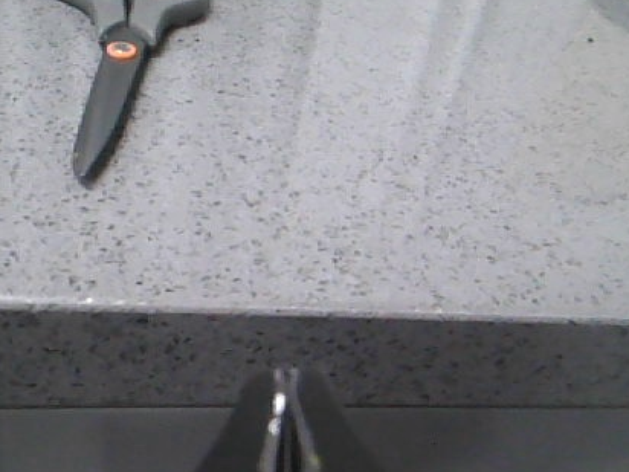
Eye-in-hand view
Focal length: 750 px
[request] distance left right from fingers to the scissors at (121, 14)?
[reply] 6.6 cm to the left.
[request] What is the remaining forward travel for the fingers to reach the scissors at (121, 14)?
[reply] Roughly 22.3 cm.
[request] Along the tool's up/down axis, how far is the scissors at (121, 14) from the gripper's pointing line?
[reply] 4.2 cm up.
